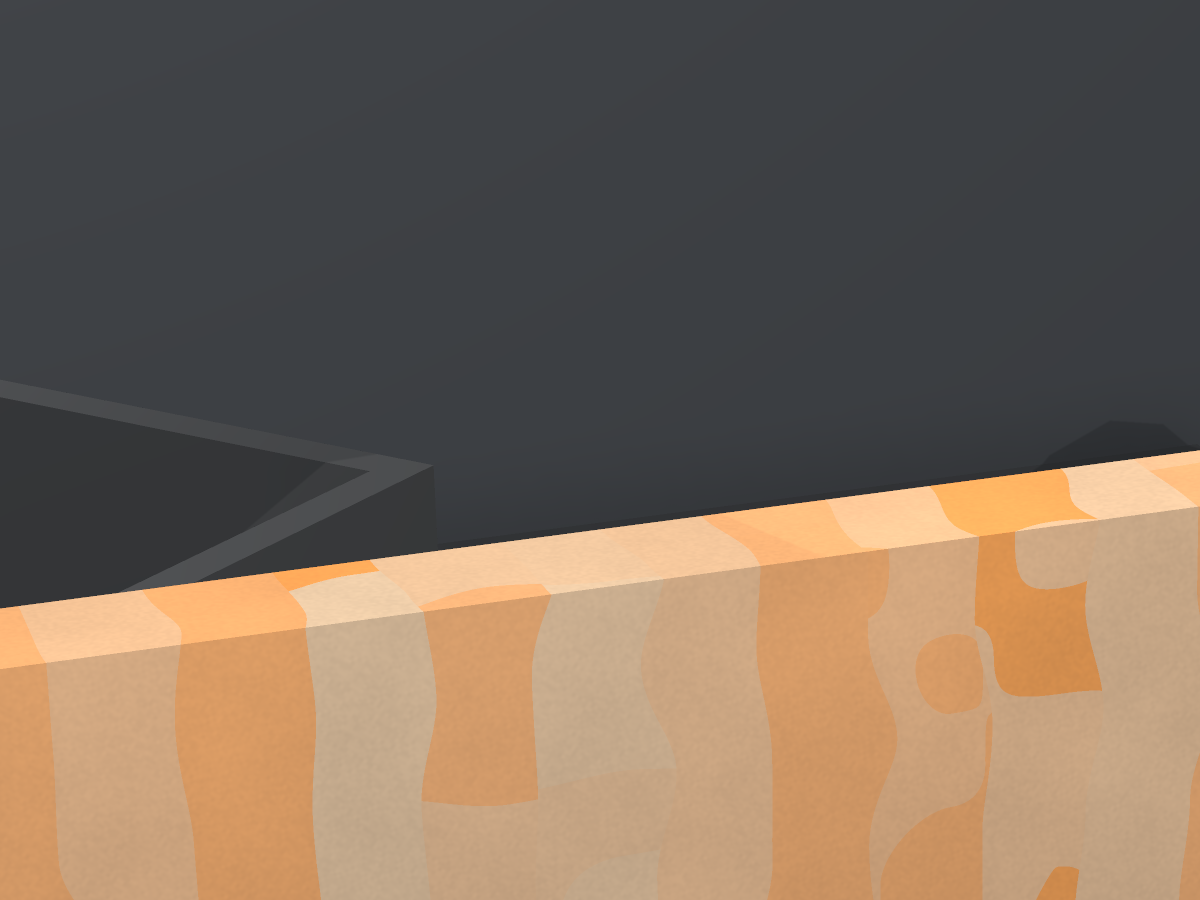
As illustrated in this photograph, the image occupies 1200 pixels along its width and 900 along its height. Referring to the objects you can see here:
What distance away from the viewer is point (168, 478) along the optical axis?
1145 mm

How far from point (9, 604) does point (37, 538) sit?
27mm

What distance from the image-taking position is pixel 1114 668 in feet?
1.73

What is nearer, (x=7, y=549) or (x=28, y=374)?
(x=7, y=549)

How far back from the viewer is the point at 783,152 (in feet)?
5.48

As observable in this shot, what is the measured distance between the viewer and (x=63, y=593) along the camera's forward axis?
1182 millimetres

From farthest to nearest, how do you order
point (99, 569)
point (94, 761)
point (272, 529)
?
point (99, 569), point (272, 529), point (94, 761)

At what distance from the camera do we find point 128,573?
116.5 centimetres

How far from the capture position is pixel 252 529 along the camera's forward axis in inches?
41.78

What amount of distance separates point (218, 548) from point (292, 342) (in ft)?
1.94

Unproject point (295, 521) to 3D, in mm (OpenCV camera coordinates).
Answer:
(-79, 19, 1066)

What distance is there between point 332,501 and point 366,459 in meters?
0.03

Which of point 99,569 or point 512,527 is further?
point 512,527

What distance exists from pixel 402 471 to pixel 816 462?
2.080 feet

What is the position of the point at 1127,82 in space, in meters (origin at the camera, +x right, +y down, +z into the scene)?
(0.220, -0.153, 1.704)

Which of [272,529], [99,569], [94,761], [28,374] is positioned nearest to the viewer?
[94,761]

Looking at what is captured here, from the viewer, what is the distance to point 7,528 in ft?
3.90

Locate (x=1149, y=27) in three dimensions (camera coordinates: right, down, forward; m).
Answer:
(0.228, -0.175, 1.699)

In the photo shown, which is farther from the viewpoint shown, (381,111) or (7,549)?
(381,111)

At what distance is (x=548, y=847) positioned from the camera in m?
0.51

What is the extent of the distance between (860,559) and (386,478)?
23.24 inches

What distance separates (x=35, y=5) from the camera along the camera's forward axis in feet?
5.14
